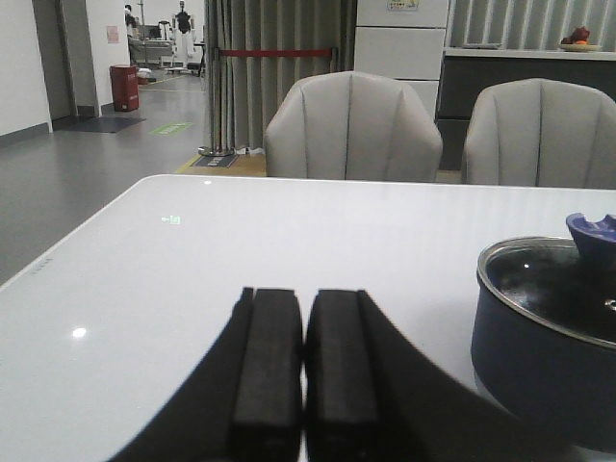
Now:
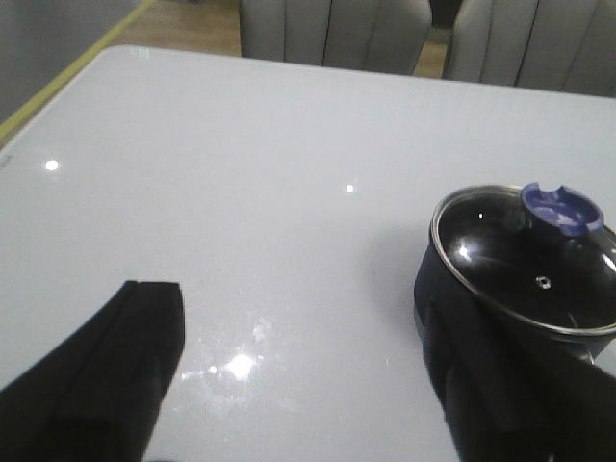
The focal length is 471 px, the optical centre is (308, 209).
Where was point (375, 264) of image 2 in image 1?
[423, 335]
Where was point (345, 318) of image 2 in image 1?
hidden
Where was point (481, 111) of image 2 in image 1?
[506, 205]
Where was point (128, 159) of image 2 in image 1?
[162, 255]
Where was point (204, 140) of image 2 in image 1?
[236, 237]
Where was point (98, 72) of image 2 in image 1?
[137, 193]
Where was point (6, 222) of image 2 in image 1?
[38, 311]
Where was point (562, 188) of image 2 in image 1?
[608, 216]
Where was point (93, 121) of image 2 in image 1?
[131, 228]
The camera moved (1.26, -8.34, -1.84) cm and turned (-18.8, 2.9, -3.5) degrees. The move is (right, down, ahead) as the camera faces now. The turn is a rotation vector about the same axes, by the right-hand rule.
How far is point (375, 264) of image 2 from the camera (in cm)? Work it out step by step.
Same point in image 1: (423, 335)
Lens distortion: small
With the camera's turn undone = (423, 335) rotated by (18.8, -2.9, 3.5) degrees = (392, 183)
Disparity in y = 183 - 264 = -81 px
Pixels from centre = 183 - 209 = -26 px
Depth = (focal length * move down - pixels from centre * move ahead) / disparity = (471 * (-8.34) - (-26) * (-1.84)) / (-81) = (-3928.14 - 47.84) / (-81) = -3975.98 / (-81) = 49.1 cm
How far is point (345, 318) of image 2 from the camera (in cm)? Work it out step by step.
Same point in image 1: hidden, so can't triangulate
Depth by eye ≈ 42.7 cm
